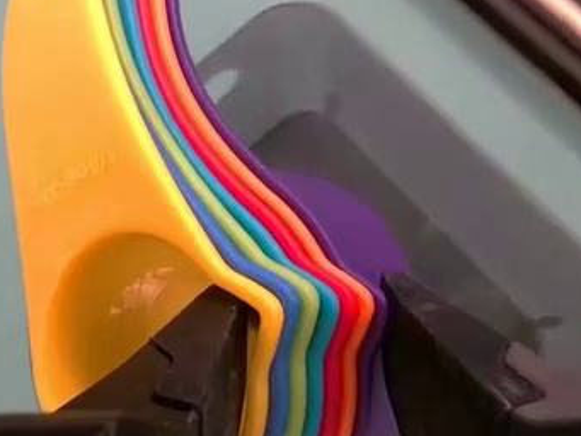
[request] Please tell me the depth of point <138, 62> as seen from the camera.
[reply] 10.4 cm
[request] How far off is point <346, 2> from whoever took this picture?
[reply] 30.5 cm
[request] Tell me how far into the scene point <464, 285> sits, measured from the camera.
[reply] 26.4 cm
